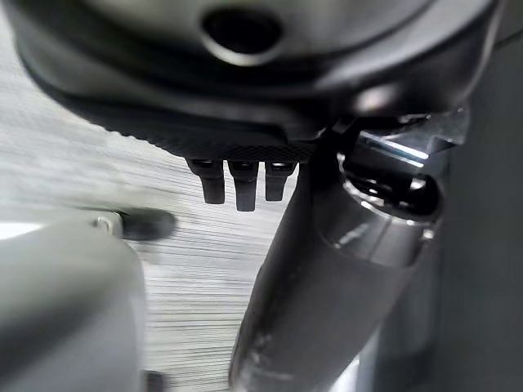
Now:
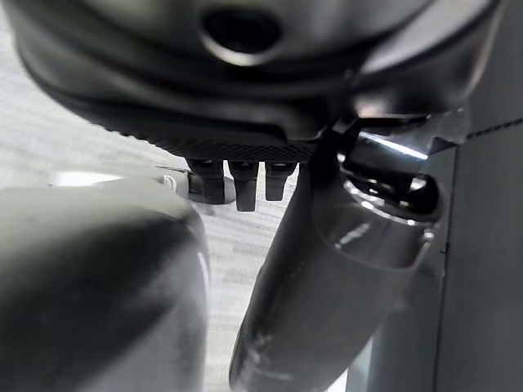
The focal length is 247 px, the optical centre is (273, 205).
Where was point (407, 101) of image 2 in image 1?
on the gripper
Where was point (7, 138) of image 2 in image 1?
hidden
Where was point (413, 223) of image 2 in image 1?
on the gripper
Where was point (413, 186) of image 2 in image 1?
on the gripper
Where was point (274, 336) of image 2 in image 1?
on the gripper
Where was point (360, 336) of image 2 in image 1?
on the gripper
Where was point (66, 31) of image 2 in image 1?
on the gripper
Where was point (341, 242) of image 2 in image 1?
on the gripper
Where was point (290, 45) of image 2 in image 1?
on the gripper
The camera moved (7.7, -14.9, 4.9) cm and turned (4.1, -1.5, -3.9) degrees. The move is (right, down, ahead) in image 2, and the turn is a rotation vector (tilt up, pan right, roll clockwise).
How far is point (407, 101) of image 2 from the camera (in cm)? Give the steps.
In image 1: it moves with the camera, so can't triangulate
Estimated depth ≈ 5.2 cm
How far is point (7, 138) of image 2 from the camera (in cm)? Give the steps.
In image 1: hidden, so can't triangulate
Estimated depth ≈ 50.0 cm
